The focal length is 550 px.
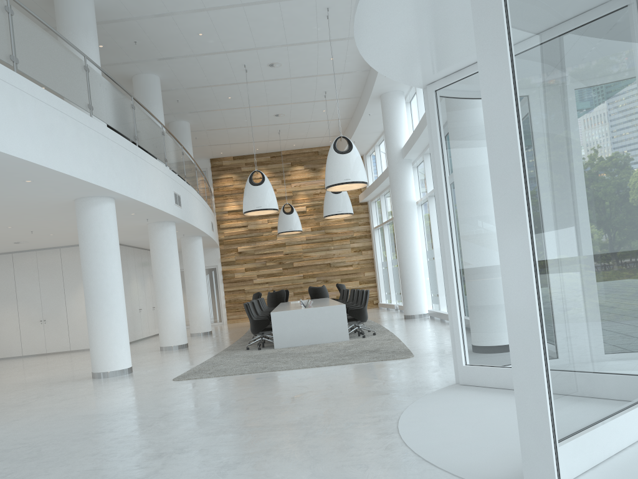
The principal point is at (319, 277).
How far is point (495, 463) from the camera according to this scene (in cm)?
334

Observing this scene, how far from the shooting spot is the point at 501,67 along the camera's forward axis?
107 inches

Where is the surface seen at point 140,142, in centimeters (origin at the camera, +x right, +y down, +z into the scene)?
(-352, -267, 1090)

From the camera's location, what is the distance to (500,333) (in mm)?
5319

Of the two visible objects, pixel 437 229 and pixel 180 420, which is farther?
pixel 437 229

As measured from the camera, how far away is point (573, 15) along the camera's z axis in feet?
8.14

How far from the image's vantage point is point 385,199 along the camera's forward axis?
66.7 feet

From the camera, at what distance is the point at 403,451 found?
3.77 metres

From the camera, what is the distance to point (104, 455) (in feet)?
14.7

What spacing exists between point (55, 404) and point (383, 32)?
606cm

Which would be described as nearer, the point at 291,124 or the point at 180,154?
the point at 180,154

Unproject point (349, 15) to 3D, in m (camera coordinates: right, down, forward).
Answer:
(0.63, -5.47, 11.52)

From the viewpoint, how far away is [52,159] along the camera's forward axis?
7402mm

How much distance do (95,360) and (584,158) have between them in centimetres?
878

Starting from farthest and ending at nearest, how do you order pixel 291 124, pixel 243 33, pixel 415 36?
pixel 291 124 → pixel 243 33 → pixel 415 36

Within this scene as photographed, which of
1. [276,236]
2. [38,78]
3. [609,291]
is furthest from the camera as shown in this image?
[276,236]

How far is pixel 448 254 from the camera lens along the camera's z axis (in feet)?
18.7

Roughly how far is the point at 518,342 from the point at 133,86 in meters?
13.1

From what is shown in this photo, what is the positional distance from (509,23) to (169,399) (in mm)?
5567

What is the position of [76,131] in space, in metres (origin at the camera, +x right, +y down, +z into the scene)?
(-3.57, -2.15, 8.14)

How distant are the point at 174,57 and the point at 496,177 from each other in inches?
457

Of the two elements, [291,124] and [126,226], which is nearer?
[126,226]

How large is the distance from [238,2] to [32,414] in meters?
8.15
